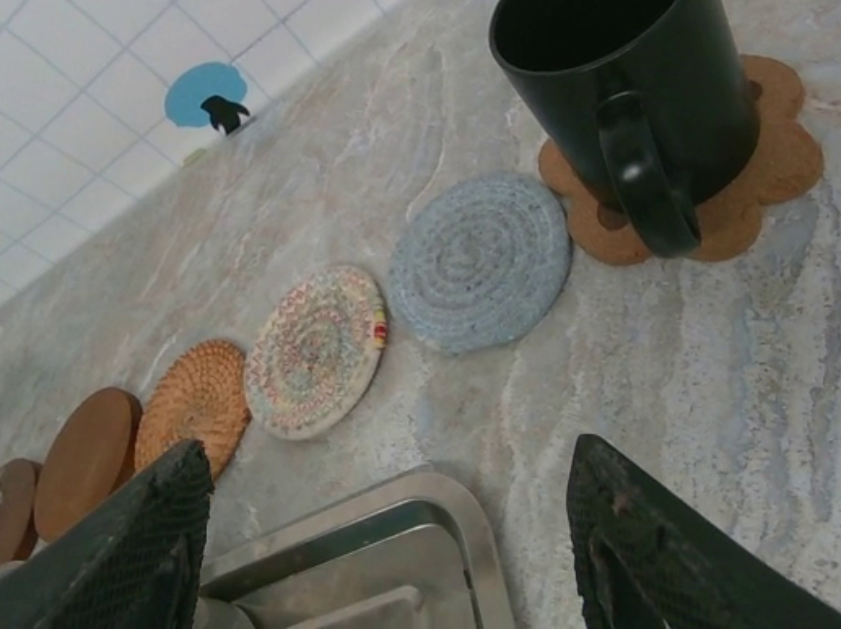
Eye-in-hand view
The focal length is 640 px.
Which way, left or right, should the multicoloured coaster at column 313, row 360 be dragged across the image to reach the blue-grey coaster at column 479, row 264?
right
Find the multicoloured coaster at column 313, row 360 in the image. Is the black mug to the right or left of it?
right
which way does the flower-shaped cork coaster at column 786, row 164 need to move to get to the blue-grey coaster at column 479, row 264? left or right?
left
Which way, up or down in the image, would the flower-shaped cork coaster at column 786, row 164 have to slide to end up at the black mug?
up
